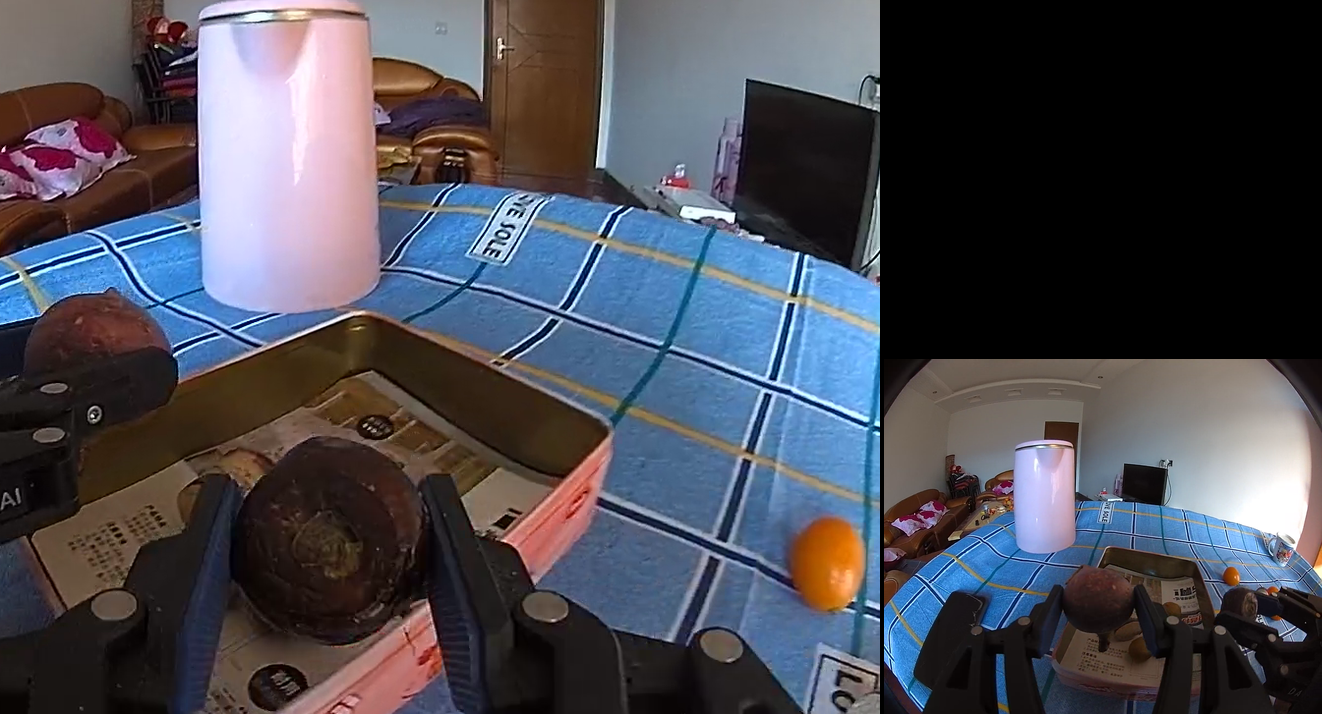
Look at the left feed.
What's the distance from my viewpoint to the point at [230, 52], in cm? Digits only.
33
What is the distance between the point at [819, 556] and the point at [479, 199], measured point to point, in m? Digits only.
0.39
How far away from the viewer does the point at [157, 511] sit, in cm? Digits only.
23
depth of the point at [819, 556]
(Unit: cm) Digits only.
20
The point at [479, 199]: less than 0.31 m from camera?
no
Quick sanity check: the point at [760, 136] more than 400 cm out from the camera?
no
